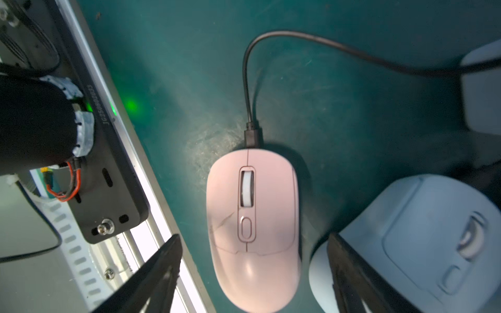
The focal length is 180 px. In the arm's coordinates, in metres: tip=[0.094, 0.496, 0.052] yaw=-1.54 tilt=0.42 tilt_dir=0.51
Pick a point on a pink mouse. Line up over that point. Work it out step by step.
Pink mouse: pixel (253, 230)
Spot straight below the gripper: (251, 247)
Error right in the picture: about 0.000 m
Error up in the picture: about 0.008 m
Picture right, in the arm's axes = (cos(yaw), sin(yaw)) = (cos(-1.54), sin(-1.54)) = (0.031, -1.000)
Picture up, in the arm's axes = (-sin(yaw), cos(yaw)) = (1.000, 0.031)
Move = error right * picture right + error up * picture up = 0.000 * (0.031, -1.000) + 0.008 * (1.000, 0.031) = (0.008, 0.000) m
Target = tip + move = (0.094, 0.496) + (0.008, 0.000) = (0.102, 0.496) m
Distance to move = sqrt(0.008^2 + 0.000^2) = 0.008 m
Lined up before moving (within 0.02 m)? 0.008 < 0.02, so yes
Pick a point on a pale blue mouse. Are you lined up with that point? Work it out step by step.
Pale blue mouse: pixel (420, 230)
Spot straight below the gripper: (251, 247)
Error right in the picture: about 0.084 m
Error up in the picture: about 0.013 m
Picture right, in the arm's axes = (cos(yaw), sin(yaw)) = (cos(-1.54), sin(-1.54)) = (0.031, -1.000)
Picture up, in the arm's axes = (-sin(yaw), cos(yaw)) = (1.000, 0.031)
Move = error right * picture right + error up * picture up = 0.084 * (0.031, -1.000) + 0.013 * (1.000, 0.031) = (0.016, -0.084) m
Target = tip + move = (0.094, 0.496) + (0.016, -0.084) = (0.110, 0.412) m
Distance to move = sqrt(0.016^2 + (-0.084)^2) = 0.086 m
Lined up (within 0.02 m)? 0.086 >= 0.02, so no
